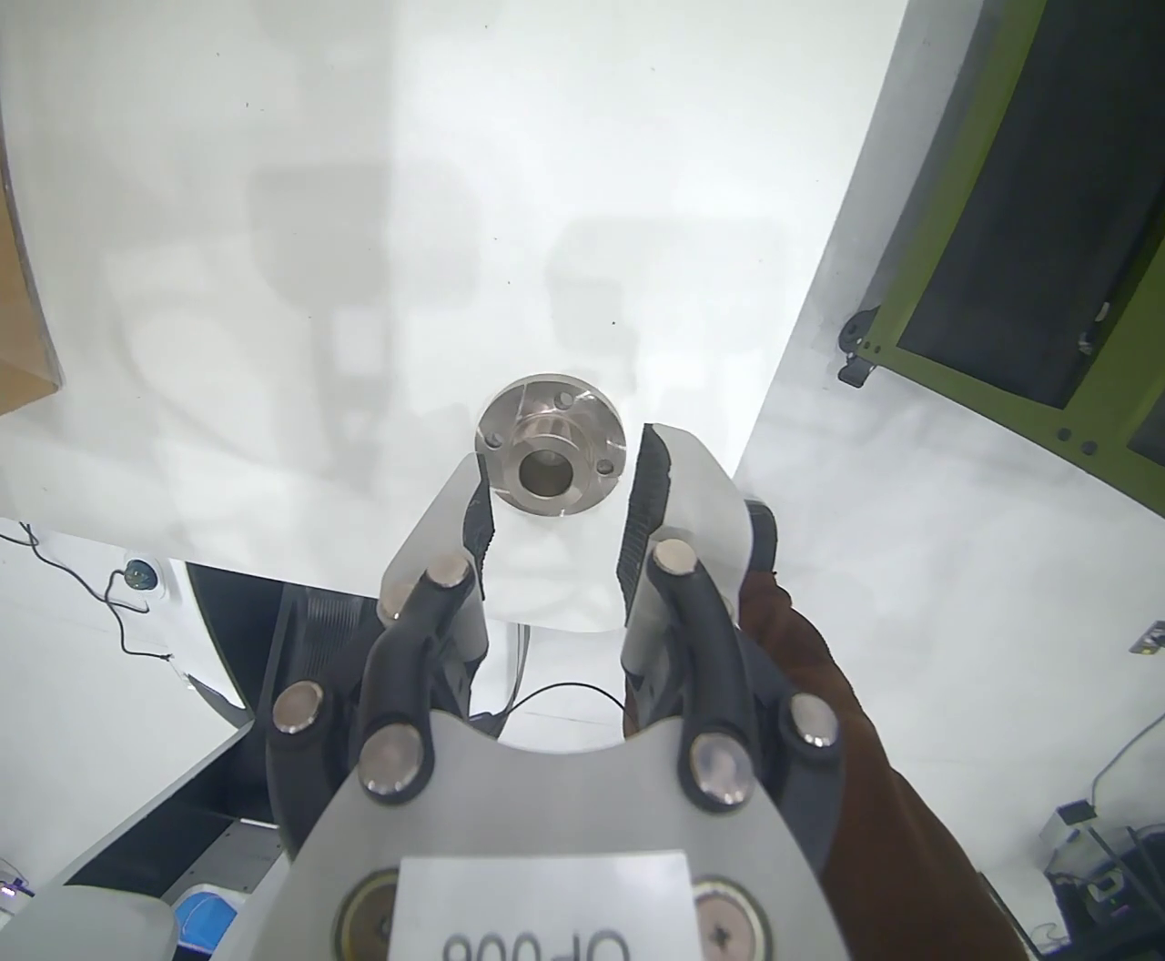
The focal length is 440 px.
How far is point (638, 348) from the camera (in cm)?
14.5
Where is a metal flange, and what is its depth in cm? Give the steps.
Position in the image: (552, 447)
Opposite edges: (524, 377), (580, 512)
Size in the image = √((580 - 524)² + (512 - 377)²) = 146 px
True size ≈ 5.3 cm
Distance from the camera = focal length · true size / size in the image = 440 · 5.3 / 146 = 16.0 cm
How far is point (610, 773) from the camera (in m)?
0.057
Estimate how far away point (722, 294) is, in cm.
13.4
